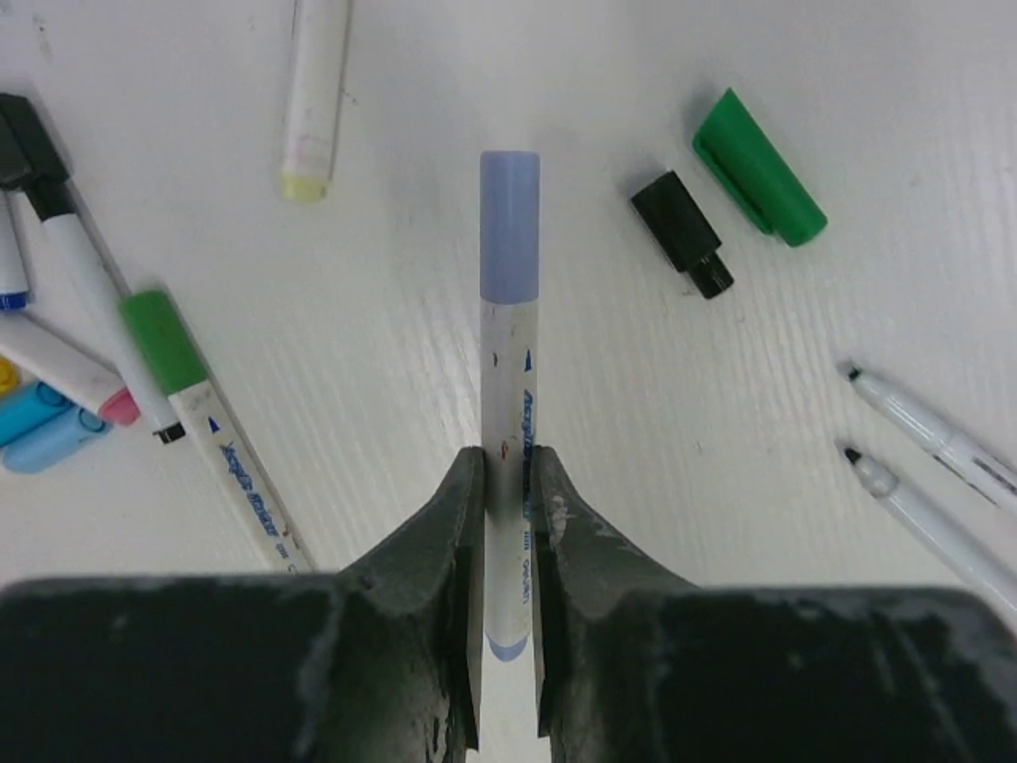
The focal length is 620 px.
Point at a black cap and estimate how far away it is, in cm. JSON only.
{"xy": [669, 210], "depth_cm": 15.4}
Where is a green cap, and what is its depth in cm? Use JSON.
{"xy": [736, 150], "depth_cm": 15.0}
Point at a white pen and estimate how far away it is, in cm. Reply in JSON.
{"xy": [912, 509], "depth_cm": 17.3}
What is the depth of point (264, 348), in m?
0.184
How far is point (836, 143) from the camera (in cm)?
15.6
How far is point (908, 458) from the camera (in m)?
0.174
